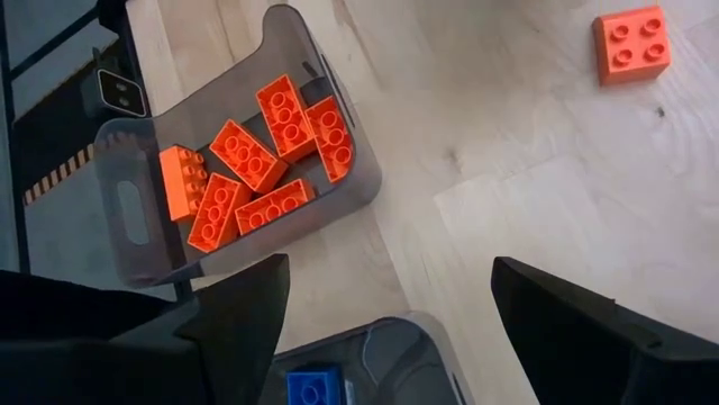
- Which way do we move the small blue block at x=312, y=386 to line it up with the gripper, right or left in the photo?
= right
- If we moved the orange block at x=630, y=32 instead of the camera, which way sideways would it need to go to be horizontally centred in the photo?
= left
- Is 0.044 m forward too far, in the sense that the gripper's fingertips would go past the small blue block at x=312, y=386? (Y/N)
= N
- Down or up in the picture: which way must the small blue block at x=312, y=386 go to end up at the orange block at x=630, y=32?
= up
